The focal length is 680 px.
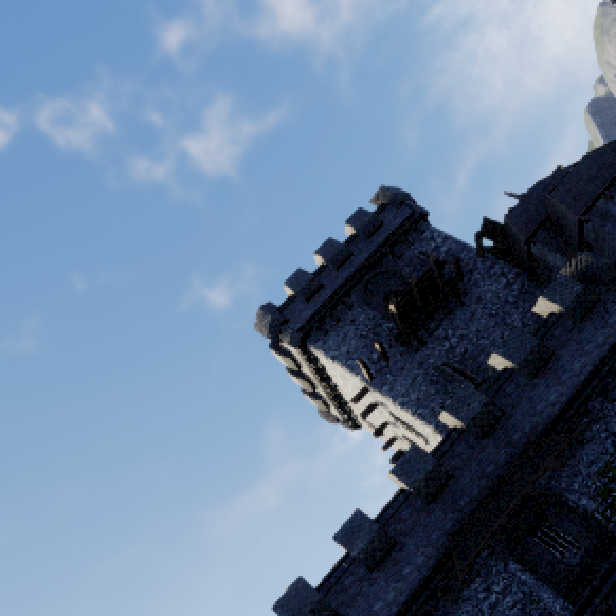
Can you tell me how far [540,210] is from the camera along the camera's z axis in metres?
32.9

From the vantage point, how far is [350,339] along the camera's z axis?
3574cm

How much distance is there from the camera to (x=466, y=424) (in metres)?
23.2

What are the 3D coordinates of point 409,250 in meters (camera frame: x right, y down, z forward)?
(5.95, -3.00, 37.97)

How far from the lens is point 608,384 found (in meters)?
23.1

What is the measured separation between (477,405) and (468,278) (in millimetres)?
13069

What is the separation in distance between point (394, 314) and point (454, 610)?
622 inches

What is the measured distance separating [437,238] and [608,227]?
11.9m

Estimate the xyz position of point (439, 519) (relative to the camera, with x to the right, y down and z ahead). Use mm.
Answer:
(4571, 7287, 22042)

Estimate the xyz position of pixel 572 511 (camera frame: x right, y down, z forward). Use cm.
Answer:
(905, 692, 2123)

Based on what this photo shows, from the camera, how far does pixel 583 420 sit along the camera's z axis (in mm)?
22638

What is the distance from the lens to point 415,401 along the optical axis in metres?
32.0

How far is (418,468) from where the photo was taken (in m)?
22.9

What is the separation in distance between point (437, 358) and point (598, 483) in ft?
41.1

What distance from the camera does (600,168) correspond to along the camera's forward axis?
97.3 ft

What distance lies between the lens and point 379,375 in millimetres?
33694

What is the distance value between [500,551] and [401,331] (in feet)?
49.3
